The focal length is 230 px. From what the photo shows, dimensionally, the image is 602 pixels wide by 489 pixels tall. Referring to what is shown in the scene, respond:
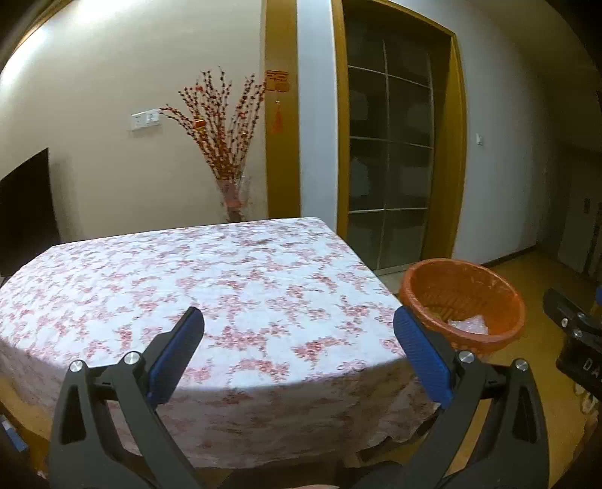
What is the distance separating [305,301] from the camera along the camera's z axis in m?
0.34

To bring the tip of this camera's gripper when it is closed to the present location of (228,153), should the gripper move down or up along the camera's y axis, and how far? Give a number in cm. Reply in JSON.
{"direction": "up", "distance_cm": 33.6}

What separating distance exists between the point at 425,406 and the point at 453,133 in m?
1.72

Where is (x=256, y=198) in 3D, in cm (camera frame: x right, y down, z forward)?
(-20.9, -22.8, 108.5)

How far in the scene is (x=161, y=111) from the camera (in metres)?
0.81

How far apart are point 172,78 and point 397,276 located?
2053 millimetres

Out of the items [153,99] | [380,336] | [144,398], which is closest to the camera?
[144,398]

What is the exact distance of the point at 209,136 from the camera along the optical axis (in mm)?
637

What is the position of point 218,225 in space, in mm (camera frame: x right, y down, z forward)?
(-256, -65, 700)

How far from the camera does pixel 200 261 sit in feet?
1.53

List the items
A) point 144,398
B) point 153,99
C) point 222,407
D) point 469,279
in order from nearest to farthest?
point 144,398 < point 222,407 < point 469,279 < point 153,99

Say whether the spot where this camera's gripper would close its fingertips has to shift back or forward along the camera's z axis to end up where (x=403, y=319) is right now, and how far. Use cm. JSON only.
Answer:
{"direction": "back", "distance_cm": 3.0}

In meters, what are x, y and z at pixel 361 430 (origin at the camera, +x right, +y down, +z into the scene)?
(0.112, 0.337, 0.311)

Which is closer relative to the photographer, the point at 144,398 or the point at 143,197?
the point at 144,398

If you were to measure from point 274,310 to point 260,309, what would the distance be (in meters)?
0.02

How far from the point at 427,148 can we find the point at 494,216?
97.8 centimetres

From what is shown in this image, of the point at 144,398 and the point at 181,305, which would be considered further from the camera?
the point at 181,305

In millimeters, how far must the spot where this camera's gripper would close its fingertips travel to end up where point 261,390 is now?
144

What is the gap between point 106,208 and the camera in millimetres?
900

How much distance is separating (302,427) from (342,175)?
1090mm

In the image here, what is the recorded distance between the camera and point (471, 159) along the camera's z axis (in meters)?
1.30

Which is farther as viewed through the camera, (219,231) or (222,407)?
(219,231)

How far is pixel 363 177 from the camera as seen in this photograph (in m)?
1.47

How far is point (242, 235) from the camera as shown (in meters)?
0.61

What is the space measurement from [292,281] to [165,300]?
0.733 ft

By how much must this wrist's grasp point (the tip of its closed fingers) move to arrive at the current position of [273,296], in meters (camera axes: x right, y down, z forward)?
(-0.041, 0.044, 0.229)

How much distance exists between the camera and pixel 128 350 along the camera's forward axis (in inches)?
8.70
